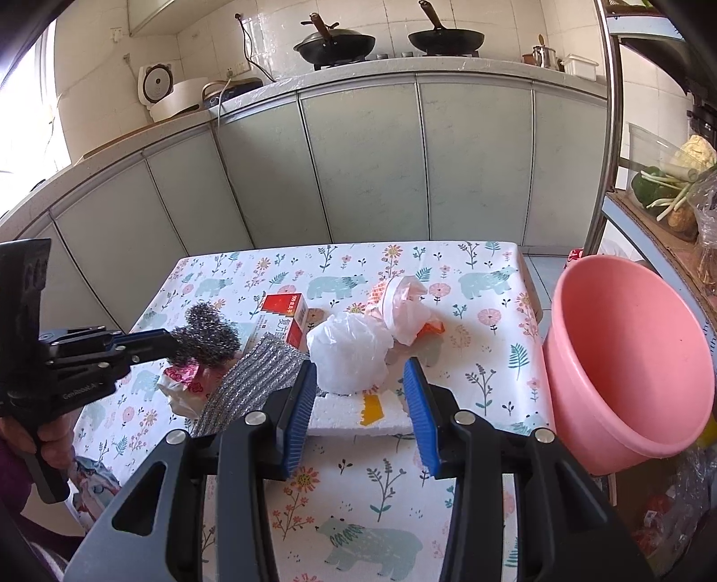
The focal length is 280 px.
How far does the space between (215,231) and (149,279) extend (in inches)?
14.36

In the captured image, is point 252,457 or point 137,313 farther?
point 137,313

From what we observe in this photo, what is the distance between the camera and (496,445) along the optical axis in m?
0.062

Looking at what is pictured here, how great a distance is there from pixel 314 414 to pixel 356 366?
0.139ft

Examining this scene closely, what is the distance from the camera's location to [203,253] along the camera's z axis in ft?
2.881

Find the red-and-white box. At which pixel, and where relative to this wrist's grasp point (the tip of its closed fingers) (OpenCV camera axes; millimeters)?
[283, 318], offset (-72, -15, 121)

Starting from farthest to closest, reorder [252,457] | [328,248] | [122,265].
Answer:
[122,265], [328,248], [252,457]

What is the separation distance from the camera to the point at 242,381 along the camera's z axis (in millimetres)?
191

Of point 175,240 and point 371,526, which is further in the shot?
point 175,240

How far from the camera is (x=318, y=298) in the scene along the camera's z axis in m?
0.300

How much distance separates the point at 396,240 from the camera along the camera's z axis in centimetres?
108.7

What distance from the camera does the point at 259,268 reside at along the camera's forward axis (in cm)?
36.1

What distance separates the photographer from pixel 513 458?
2.45 inches

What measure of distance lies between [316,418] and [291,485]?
59 mm

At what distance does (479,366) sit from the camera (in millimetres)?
207

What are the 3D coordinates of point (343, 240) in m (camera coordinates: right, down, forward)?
(-0.067, -0.229, 1.126)

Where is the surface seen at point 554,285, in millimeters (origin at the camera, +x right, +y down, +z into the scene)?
(756, -40, 879)

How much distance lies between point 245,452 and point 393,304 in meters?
0.149
